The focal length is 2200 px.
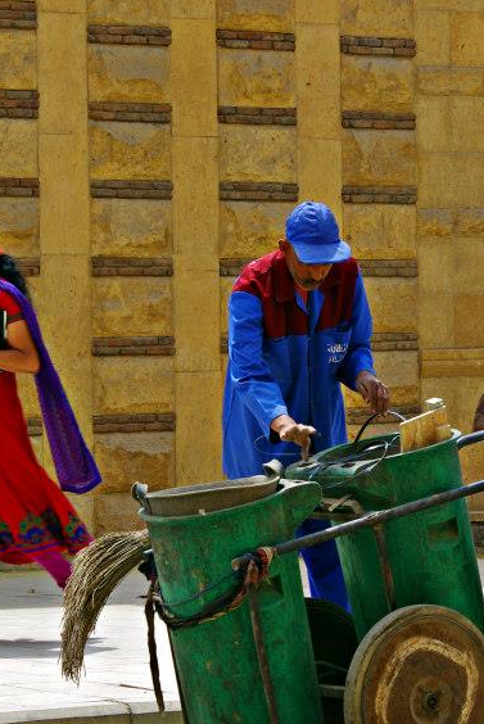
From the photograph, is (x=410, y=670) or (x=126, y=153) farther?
(x=126, y=153)

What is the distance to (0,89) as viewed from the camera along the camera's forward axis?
1395cm

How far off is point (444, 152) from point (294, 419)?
747 centimetres

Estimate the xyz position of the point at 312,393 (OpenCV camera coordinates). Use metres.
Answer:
(0.27, 0.12, 8.33)

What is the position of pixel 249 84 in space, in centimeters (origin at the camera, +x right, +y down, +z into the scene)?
(5, -186, 1473)

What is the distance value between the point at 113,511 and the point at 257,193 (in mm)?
2348

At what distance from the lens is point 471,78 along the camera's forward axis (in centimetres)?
1561

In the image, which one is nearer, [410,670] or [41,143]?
[410,670]

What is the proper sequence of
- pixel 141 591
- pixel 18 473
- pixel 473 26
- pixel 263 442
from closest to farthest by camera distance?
1. pixel 263 442
2. pixel 18 473
3. pixel 141 591
4. pixel 473 26

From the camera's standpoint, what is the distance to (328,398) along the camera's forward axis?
8.35 metres

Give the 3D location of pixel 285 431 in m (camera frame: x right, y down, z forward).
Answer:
(0.15, 0.24, 7.60)

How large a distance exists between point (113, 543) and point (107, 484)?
22.0 feet

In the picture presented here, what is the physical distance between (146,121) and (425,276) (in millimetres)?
2391

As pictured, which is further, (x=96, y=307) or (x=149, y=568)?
(x=96, y=307)

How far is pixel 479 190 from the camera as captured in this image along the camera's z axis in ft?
51.3

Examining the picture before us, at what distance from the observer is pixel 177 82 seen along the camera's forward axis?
1449cm

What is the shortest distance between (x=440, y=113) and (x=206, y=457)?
3.05 metres

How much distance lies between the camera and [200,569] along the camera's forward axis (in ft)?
22.6

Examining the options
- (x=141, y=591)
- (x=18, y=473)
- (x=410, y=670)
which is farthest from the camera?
(x=141, y=591)

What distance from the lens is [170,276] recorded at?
14423 mm

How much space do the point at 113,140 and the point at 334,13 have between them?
1.90 meters

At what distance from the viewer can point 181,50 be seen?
14.5 meters

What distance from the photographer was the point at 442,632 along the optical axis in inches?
276
